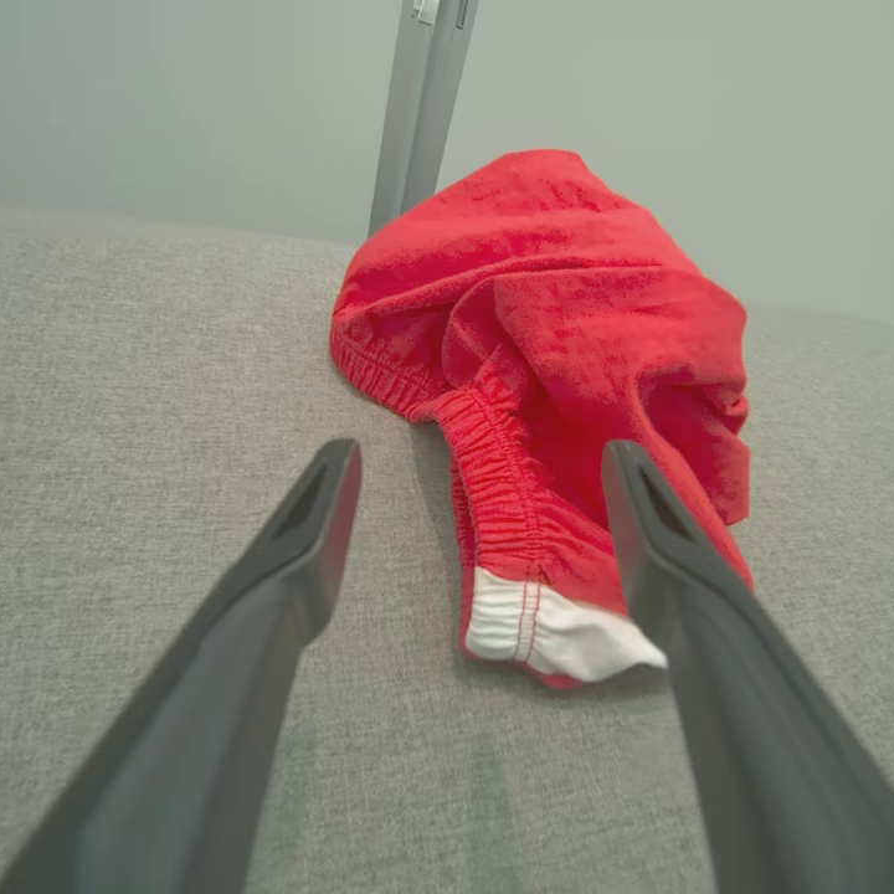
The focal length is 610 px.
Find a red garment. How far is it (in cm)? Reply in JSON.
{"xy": [538, 330], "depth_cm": 18.3}
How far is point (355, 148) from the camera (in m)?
0.60
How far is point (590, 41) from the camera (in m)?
0.57
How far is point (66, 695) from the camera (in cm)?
13.5
